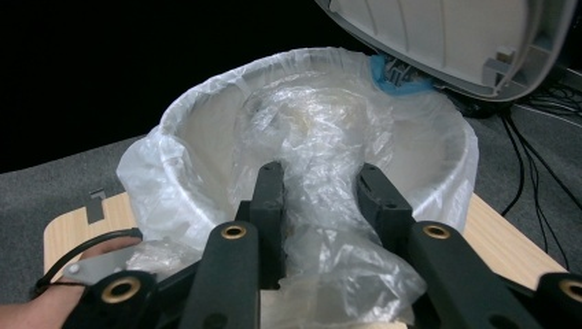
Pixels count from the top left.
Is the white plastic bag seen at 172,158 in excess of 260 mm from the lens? no
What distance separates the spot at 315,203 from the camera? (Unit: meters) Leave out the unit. 0.087
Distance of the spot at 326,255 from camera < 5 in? yes
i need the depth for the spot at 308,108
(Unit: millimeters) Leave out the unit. 132
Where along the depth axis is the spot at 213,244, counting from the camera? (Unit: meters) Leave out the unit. 0.066
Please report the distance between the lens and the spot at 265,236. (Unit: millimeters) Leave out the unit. 76
